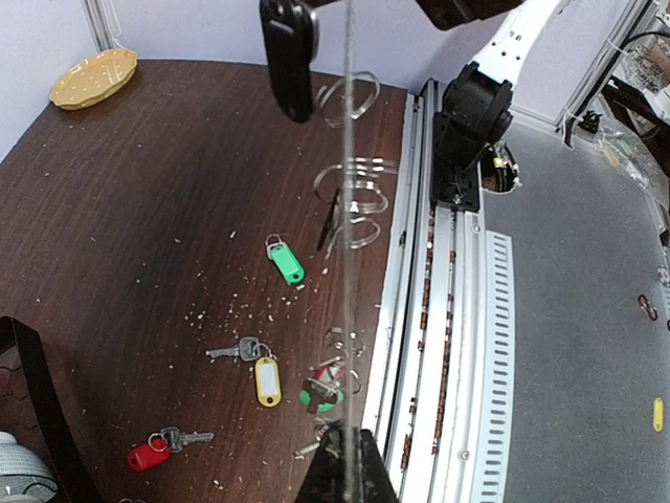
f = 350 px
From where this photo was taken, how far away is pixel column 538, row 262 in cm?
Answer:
42.4 centimetres
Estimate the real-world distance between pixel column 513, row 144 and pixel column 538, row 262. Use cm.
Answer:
23.5 centimetres
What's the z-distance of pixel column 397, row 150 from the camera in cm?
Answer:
49.3 centimetres
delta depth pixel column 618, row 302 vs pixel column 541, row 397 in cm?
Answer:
7.3 centimetres
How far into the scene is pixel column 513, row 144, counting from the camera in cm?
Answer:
53.8 centimetres
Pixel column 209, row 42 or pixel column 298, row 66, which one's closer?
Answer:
pixel column 298, row 66
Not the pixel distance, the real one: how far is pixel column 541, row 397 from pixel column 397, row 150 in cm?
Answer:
38.2 centimetres
